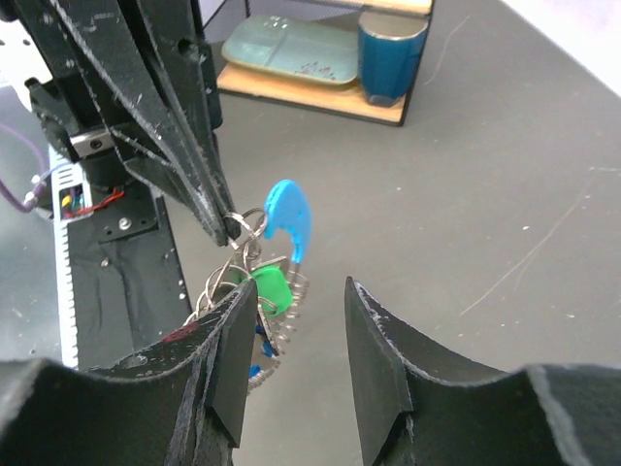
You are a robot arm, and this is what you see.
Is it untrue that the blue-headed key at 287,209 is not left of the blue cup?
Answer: yes
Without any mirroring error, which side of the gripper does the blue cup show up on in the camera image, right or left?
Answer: right
